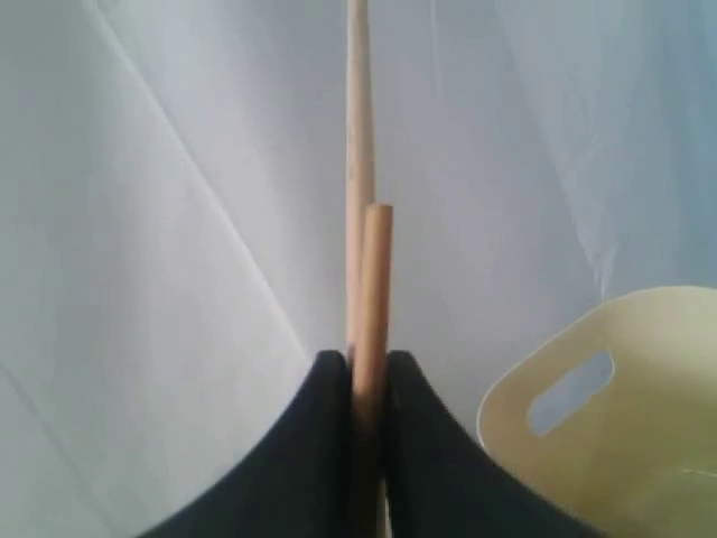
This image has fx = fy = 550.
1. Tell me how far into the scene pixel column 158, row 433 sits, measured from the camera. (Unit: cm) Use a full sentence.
Pixel column 158, row 433 appears at a camera distance of 36.5 cm.
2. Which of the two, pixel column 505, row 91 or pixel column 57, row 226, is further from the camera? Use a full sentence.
Between pixel column 505, row 91 and pixel column 57, row 226, the more distant from the lens is pixel column 505, row 91.
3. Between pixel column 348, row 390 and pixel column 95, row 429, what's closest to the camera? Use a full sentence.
For pixel column 348, row 390 versus pixel column 95, row 429, closer to the camera is pixel column 348, row 390.
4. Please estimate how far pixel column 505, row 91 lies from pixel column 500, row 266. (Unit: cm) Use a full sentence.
The distance from pixel column 505, row 91 to pixel column 500, row 266 is 14.3 cm.
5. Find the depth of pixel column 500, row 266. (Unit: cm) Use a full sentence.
In camera coordinates, pixel column 500, row 266 has a depth of 46.5 cm.
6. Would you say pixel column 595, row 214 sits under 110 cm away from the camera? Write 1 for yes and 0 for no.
1
